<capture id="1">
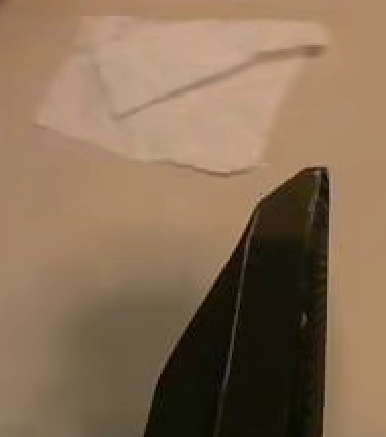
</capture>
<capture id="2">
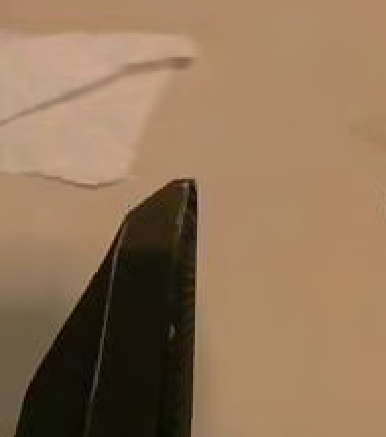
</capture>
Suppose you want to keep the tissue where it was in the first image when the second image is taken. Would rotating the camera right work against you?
yes
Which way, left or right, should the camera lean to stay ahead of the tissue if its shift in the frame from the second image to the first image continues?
right
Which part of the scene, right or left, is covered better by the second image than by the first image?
right
